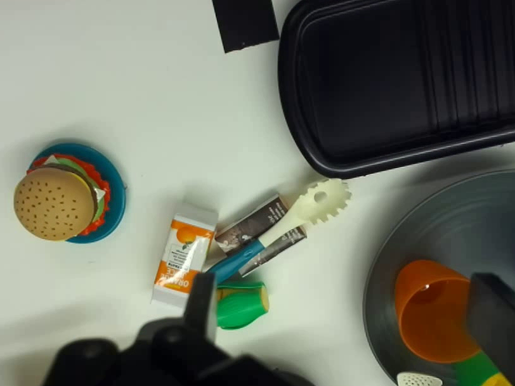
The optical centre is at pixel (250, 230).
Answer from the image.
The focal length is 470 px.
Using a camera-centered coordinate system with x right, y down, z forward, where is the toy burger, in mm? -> (-152, -31, 390)
